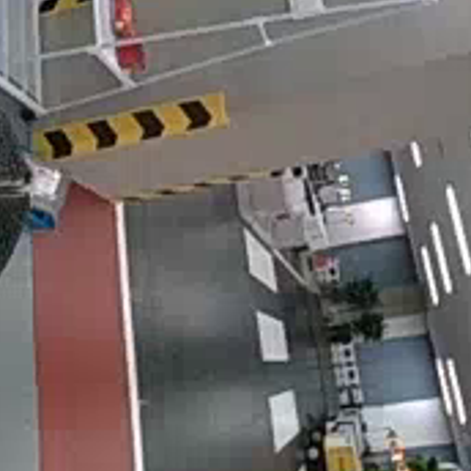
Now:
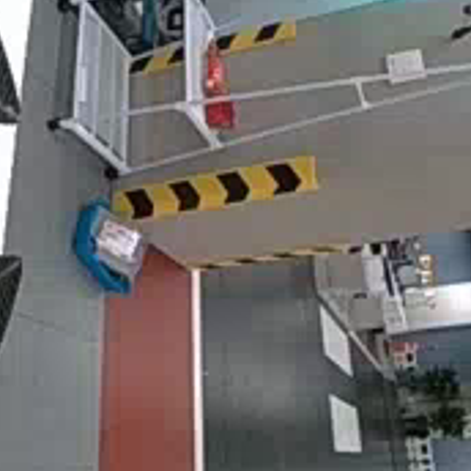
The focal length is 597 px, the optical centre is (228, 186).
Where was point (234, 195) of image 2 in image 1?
[149, 132]
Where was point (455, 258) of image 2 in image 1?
[373, 176]
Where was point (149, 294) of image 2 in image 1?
[74, 229]
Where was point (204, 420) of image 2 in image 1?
[135, 342]
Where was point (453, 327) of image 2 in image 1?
[371, 240]
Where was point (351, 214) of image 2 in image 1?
[262, 145]
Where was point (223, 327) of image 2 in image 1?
[149, 255]
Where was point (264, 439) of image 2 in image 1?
[194, 355]
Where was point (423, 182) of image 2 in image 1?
[324, 113]
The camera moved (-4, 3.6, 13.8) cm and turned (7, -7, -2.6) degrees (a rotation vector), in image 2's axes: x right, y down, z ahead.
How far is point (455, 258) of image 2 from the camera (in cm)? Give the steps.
Match in image 1: (373, 176)
Lens distortion: small
With the camera's turn undone = (373, 176) rotated by (-7, 7, 2.6) degrees = (453, 259)
Shift in x = 453 - 455 = -2 px, too small to triangulate
Estimated depth ~ 1370.7 cm
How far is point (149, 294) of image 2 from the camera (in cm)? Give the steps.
Match in image 1: (74, 229)
Lens distortion: small
With the camera's turn undone = (74, 229) rotated by (-7, 7, 2.6) degrees = (145, 296)
Shift in x = 145 - 149 = -4 px, too small to triangulate
Estimated depth ~ 249.1 cm
